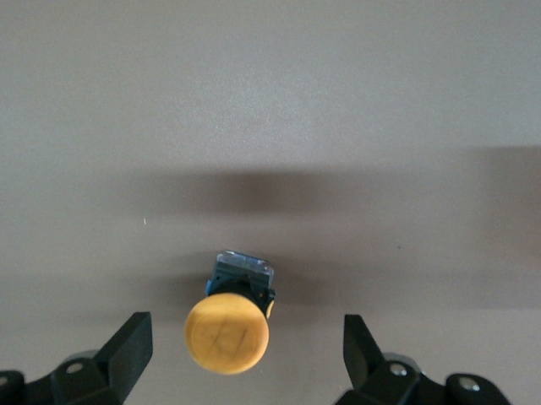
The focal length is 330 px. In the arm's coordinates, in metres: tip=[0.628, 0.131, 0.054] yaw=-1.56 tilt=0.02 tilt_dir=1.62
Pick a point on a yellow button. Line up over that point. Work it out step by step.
Yellow button: at (226, 329)
Where the gripper would land: (251, 322)
Error right in the image: about -0.009 m
Error up in the image: about 0.006 m (measured parallel to the ground, though from here the point appears below the landing spot)
Image right, in the arm's axes = (cos(yaw), sin(yaw)) = (cos(-1.56), sin(-1.56)) = (0.011, -1.000)
Image up, in the arm's axes = (-sin(yaw), cos(yaw)) = (1.000, 0.011)
Move = error right * image right + error up * image up = -0.009 * (0.011, -1.000) + 0.006 * (1.000, 0.011) = (0.006, 0.009) m
Goal = tip + move = (0.628, 0.131) + (0.006, 0.009) = (0.634, 0.140) m
Length of the move = sqrt(0.006^2 + 0.009^2) = 0.011 m
Lined up to begin with (within 0.02 m)? 0.011 < 0.02, so yes
